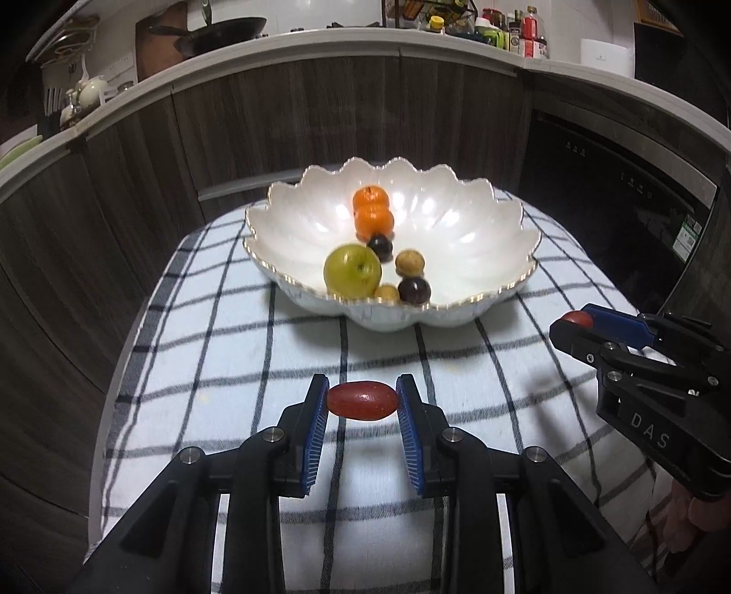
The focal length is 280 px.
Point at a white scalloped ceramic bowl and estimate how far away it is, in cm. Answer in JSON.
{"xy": [475, 246], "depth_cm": 28.8}
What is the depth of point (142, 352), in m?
0.204
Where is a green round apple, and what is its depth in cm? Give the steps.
Location: (354, 265)
Endpoints: (323, 271), (381, 271)
Apparent span = 381 − 323 = 58 px
Actual span ≈ 4.5 cm
Depth = focal length × actual span / apparent span = 280 × 4.5 / 58 = 21.7 cm
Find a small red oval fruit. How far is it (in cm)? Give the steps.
Location: (361, 400)
Endpoints: (362, 380), (362, 420)
Apparent span = 420 − 380 = 40 px
Actual span ≈ 1.7 cm
Depth = focal length × actual span / apparent span = 280 × 1.7 / 40 = 11.9 cm
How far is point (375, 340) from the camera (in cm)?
22.2
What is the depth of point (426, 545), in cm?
11.4
